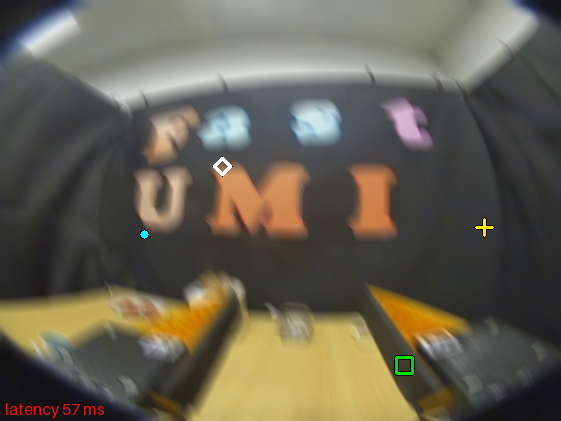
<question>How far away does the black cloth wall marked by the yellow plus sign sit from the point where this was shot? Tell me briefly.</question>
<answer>Maybe 732 mm.</answer>
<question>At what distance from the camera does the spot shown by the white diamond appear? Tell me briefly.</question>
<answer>979 mm from the camera.</answer>
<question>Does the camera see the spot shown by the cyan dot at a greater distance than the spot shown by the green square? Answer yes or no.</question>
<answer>Yes.</answer>
